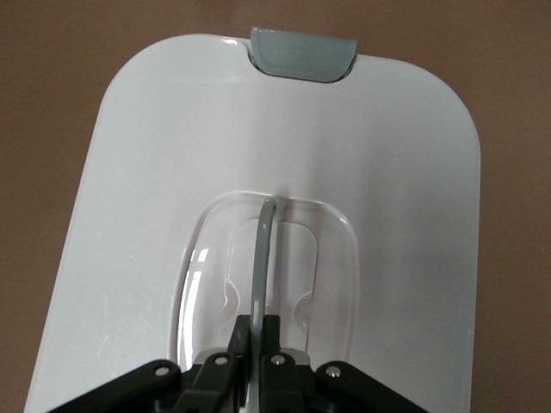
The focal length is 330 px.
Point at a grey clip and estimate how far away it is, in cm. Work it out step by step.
Location: (291, 55)
Endpoints: (251, 49), (351, 62)
Span in pixels = sqrt((351 - 251)^2 + (62 - 49)^2) = 101 px
True span ≈ 6.0 cm
Distance from the camera = focal length * true span / span in pixels = 330 * 6.0 / 101 = 19.6 cm
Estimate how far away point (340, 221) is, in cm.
19.3
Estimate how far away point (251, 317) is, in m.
0.153
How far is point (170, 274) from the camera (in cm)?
18.7
